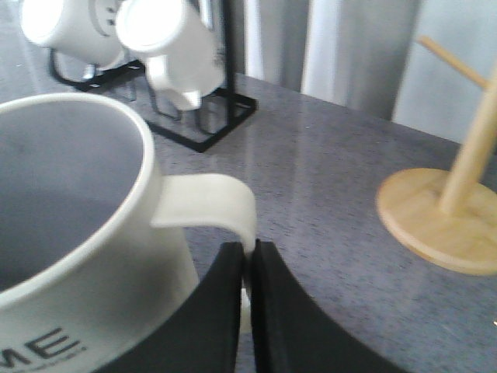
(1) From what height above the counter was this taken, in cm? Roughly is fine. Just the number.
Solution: 27
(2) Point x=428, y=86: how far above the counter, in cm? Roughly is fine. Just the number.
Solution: 5
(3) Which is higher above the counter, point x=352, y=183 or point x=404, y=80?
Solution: point x=404, y=80
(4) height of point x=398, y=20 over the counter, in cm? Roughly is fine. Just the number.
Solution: 12
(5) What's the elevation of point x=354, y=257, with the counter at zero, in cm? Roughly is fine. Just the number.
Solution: 0
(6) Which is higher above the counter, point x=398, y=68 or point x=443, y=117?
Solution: point x=398, y=68
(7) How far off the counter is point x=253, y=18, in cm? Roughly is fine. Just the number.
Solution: 8
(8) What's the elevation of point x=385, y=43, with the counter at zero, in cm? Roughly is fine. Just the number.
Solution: 9
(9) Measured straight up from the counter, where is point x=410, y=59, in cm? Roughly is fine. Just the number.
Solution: 8
